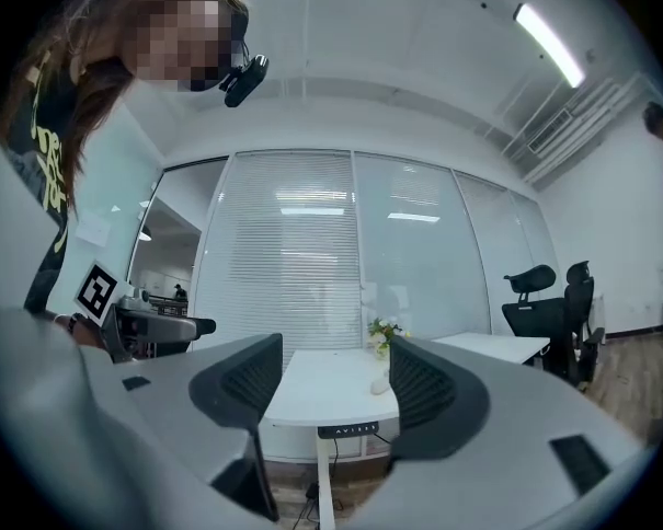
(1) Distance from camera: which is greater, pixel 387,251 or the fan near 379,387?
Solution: pixel 387,251
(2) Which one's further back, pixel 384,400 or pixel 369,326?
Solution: pixel 369,326
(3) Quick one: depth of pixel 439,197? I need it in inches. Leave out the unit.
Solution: 49.4
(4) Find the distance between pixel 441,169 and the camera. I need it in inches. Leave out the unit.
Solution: 53.6
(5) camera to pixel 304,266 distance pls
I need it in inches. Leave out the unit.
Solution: 40.5
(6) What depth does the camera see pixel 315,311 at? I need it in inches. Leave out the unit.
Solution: 37.7
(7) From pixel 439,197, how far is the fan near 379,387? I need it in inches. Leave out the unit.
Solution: 60.2
